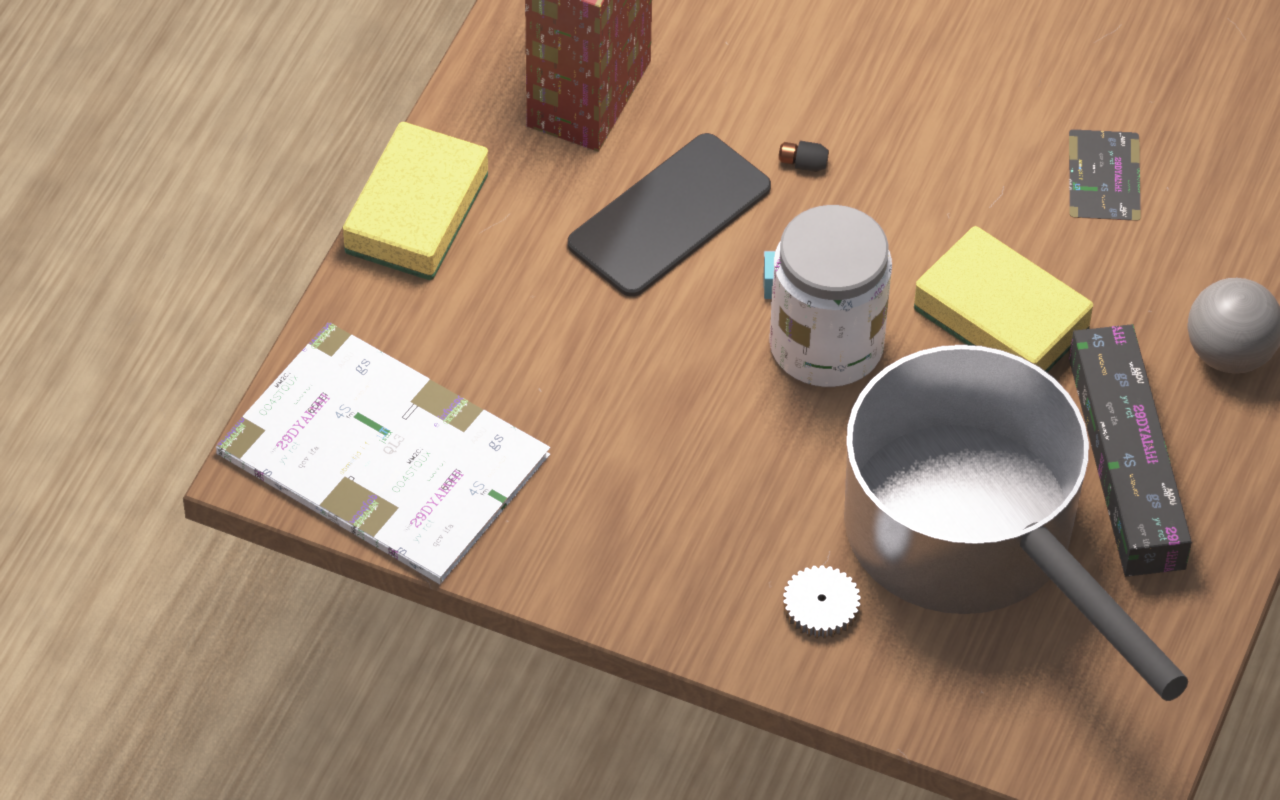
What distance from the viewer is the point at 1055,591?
9.982 ft

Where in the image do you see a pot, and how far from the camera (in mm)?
(978, 493), 3086 mm

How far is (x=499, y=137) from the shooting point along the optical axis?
10.757ft

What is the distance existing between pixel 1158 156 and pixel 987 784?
1.907 ft

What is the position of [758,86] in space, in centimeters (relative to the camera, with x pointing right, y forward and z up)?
(9.2, 331.2, 24.4)

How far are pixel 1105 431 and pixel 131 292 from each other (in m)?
1.296

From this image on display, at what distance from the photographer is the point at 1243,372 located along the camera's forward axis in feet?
10.286

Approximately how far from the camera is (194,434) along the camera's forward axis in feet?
13.050

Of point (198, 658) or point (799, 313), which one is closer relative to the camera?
point (799, 313)

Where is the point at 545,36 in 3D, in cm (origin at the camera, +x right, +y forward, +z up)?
(-7.1, 318.8, 27.2)

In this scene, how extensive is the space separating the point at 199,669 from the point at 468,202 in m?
0.767

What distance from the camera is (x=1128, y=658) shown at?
288.2cm

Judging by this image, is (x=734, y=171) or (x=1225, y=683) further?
(x=734, y=171)

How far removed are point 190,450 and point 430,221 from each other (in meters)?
0.840

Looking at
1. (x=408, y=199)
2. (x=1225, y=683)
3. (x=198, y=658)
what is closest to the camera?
(x=1225, y=683)

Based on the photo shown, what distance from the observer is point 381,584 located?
306.3 centimetres

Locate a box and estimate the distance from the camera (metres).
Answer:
(1129, 451), 3.069 metres

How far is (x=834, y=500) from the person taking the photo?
3.086 meters

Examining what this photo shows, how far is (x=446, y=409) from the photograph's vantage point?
3.117 metres
